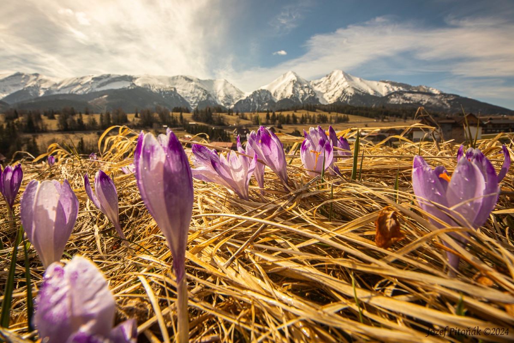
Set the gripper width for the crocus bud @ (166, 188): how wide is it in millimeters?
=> 21
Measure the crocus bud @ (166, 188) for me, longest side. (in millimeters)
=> 59
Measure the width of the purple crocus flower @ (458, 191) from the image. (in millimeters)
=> 40
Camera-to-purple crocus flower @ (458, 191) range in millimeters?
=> 122
